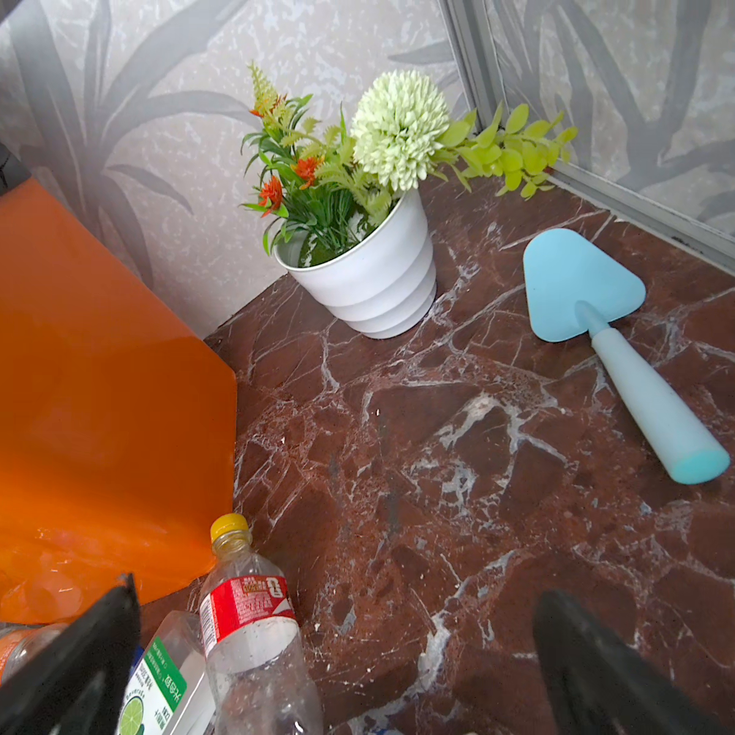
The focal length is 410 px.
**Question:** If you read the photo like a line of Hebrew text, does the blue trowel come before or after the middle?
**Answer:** Before.

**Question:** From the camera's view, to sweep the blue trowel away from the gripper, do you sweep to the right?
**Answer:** Yes.

